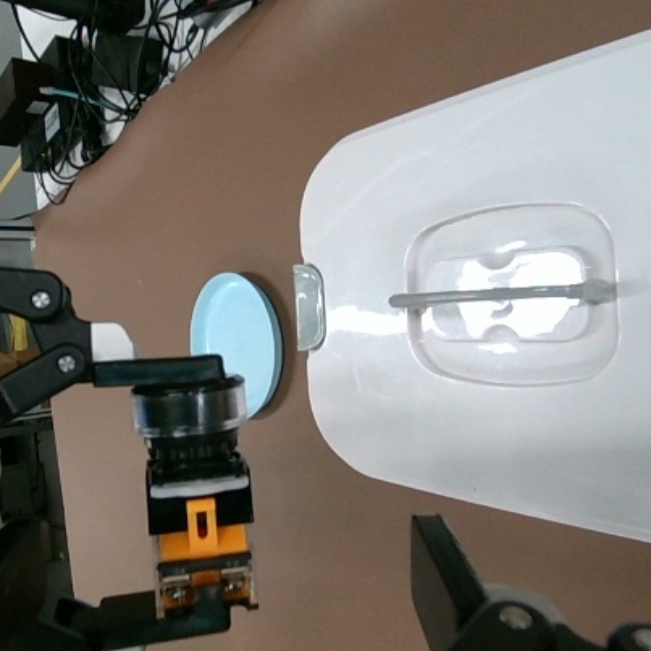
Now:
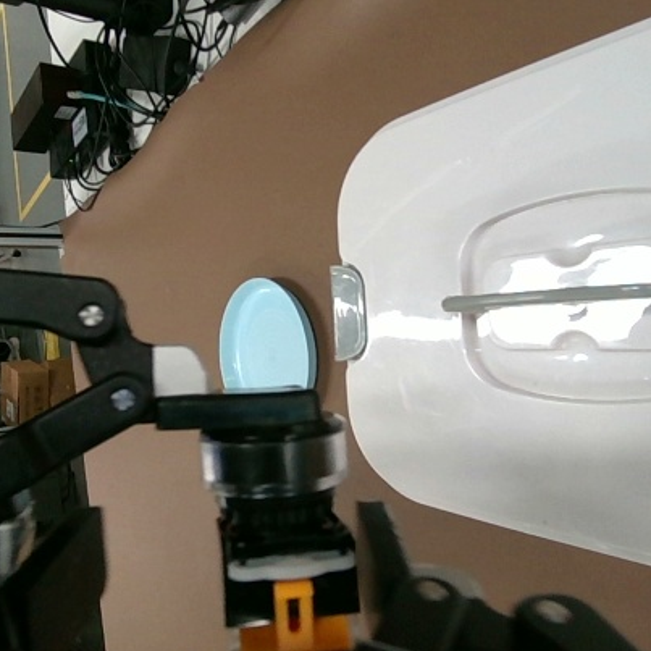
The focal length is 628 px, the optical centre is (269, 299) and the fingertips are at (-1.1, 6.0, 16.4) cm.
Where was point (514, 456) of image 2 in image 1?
[450, 433]
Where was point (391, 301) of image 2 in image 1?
[347, 297]
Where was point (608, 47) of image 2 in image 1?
[530, 82]
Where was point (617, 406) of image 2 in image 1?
[533, 389]
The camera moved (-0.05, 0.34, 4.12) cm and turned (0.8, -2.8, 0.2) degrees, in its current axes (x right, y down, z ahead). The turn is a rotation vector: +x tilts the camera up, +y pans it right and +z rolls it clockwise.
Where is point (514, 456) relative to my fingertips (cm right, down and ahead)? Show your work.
In image 1: (450, 433)
Lens distortion: small
Without the rotation = (450, 433) rotated by (-0.8, 2.8, -0.2) degrees = (485, 444)
Disparity in x = 485 − 514 = -29 px
Pixels from centre = 485 − 269 = 216 px
Depth = (focal length × move right − pixels from centre × move ahead) ÷ disparity = (628 × (-0.05) − 216 × 4.12) ÷ (-29) = (-31.4 − 889.92) ÷ (-29) = -921.32 ÷ (-29) = 31.8 cm
Right of the camera = (x − centre x) × depth ÷ focal length = (514 − 269) × 31.8 ÷ 628 = 12.4 cm
Down from the camera = (y − centre y) × depth ÷ focal length = (456 − 299) × 31.8 ÷ 628 = 8.0 cm
Offset = (right, down, depth) − fingertips = (12.4, 8.0, 31.8) − (-1.1, 6.0, 16.4) = (13.5, 2.0, 15.4) cm
Between the fingers? no
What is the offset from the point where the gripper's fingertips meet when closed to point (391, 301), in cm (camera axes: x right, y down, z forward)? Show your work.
In image 1: (347, 297)
Lens distortion: small
Without the rotation = (347, 297) rotated by (-0.8, 2.8, -0.2) degrees = (378, 305)
Disparity in x = 378 − 391 = -13 px
Pixels from centre = 378 − 269 = 109 px
Depth = (focal length × move right − pixels from centre × move ahead) ÷ disparity = (628 × (-0.05) − 109 × 4.12) ÷ (-13) = (-31.4 − 449.08) ÷ (-13) = -480.48 ÷ (-13) = 37.0 cm
Right of the camera = (x − centre x) × depth ÷ focal length = (391 − 269) × 37.0 ÷ 628 = 7.2 cm
Down from the camera = (y − centre y) × depth ÷ focal length = (301 − 299) × 37.0 ÷ 628 = 0.1 cm
Offset = (right, down, depth) − fingertips = (7.2, 0.1, 37.0) − (-1.1, 6.0, 16.4) = (8.3, -5.9, 20.6) cm
Between the fingers? no
